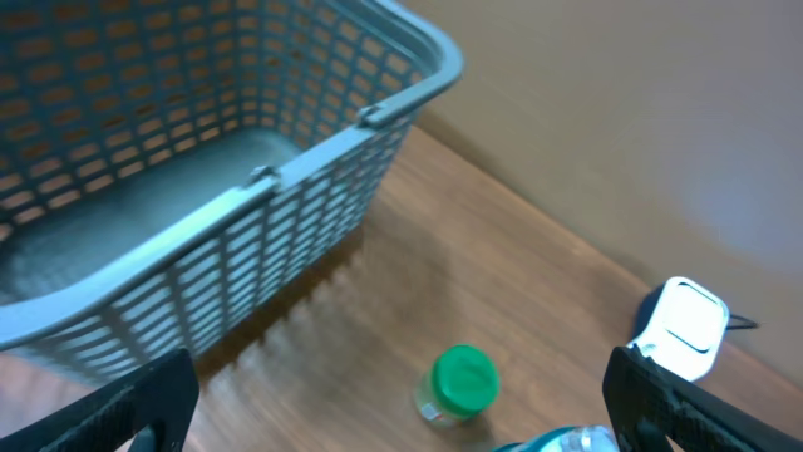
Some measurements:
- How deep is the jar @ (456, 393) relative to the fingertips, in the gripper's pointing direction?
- Depth-wise, along the approach, the jar @ (456, 393) lies in front of the fingers by 8.3 in.
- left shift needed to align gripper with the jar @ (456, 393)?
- nope
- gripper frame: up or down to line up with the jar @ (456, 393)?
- In the gripper's frame, the vertical direction toward the jar @ (456, 393) is down.
